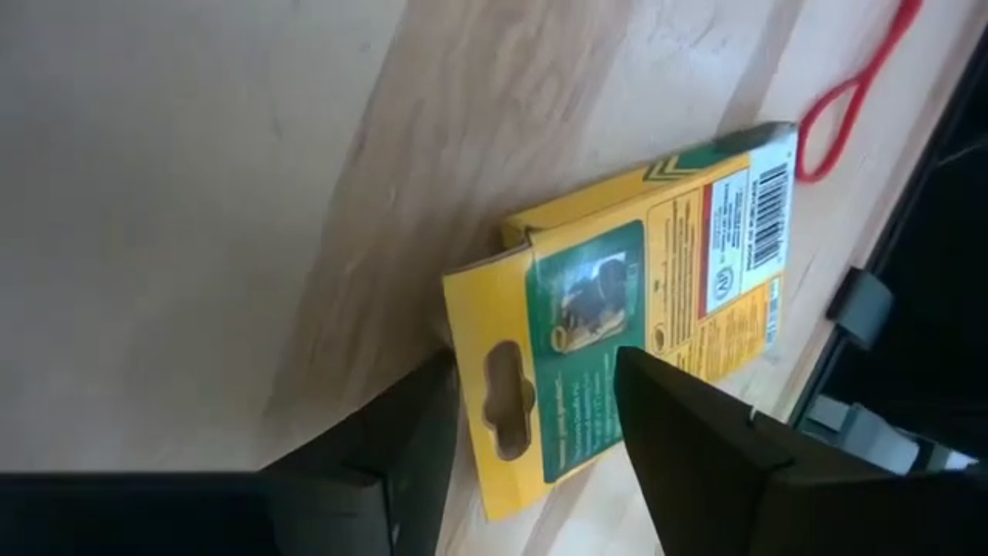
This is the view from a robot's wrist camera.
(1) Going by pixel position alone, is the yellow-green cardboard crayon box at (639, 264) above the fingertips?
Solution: yes
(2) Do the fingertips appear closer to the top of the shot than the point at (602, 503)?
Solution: yes
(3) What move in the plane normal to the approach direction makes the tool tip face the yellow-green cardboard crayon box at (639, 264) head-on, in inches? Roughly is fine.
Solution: 1 to the right, 1 up
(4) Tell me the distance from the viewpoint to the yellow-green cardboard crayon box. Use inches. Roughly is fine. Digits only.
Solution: 4
